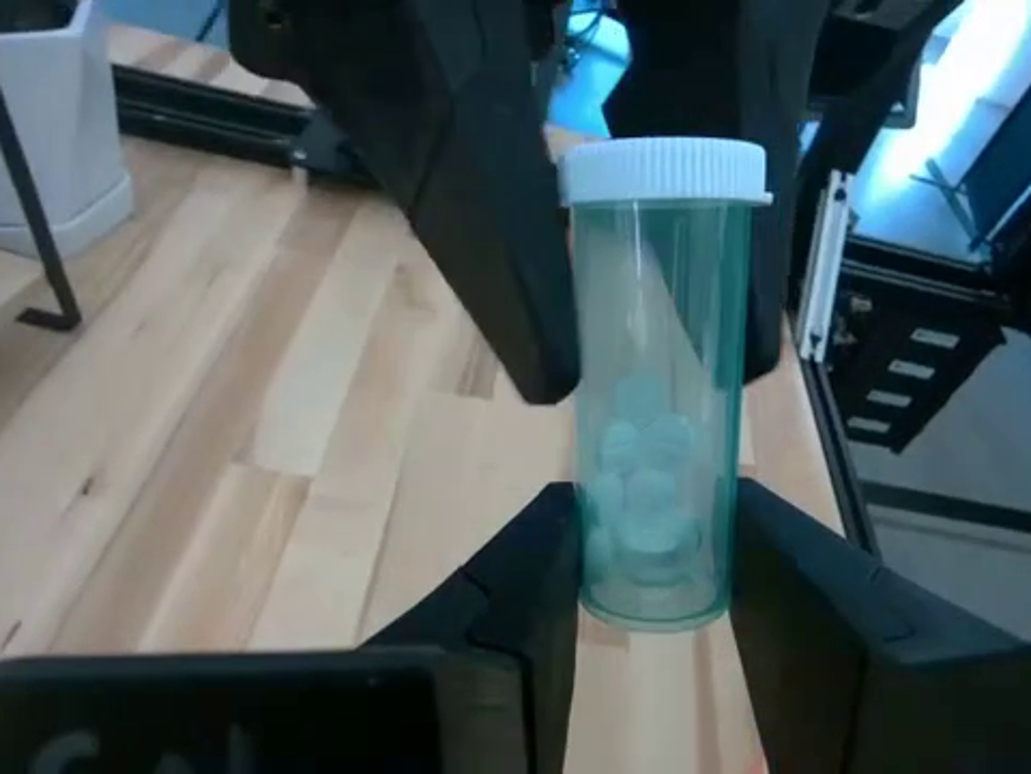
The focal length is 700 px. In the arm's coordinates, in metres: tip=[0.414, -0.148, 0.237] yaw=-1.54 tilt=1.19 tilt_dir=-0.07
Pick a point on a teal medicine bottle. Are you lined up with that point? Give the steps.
Teal medicine bottle: pixel (651, 409)
Where the gripper would land if lowered vertically: (644, 515)
Gap right in the image ≈ -0.007 m
Gap up in the image ≈ -0.004 m
Image right, in the arm's axes = (cos(yaw), sin(yaw)) = (cos(-1.54), sin(-1.54)) = (0.031, -1.000)
Image up, in the arm's axes = (-sin(yaw), cos(yaw)) = (1.000, 0.031)
Move = gap right × image right + gap up × image up = -0.007 × (0.031, -1.000) + (-0.004) × (1.000, 0.031) = (-0.004, 0.007) m
New position = tip + move = (0.414, -0.148) + (-0.004, 0.007) = (0.410, -0.141) m
Distance to move = √((-0.004)² + 0.007²) = 0.008 m
Lined up (within 0.02 m)? 0.008 < 0.02, so yes
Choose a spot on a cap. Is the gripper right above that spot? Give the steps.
Cap: pixel (664, 177)
Where the gripper would land if lowered vertically: (644, 515)
Gap right in the image ≈ -0.013 m (as if seen from straight overhead; perspective puts the point's pixel right of the landing spot)
Gap up in the image ≈ 0.008 m
Image right, in the arm's axes = (cos(yaw), sin(yaw)) = (cos(-1.54), sin(-1.54)) = (0.031, -1.000)
Image up, in the arm's axes = (-sin(yaw), cos(yaw)) = (1.000, 0.031)
Move = gap right × image right + gap up × image up = -0.013 × (0.031, -1.000) + 0.008 × (1.000, 0.031) = (0.008, 0.013) m
New position = tip + move = (0.414, -0.148) + (0.008, 0.013) = (0.422, -0.135) m
Distance to move = √(0.008² + 0.013²) = 0.015 m
Lined up (within 0.02 m)? 0.015 < 0.02, so yes
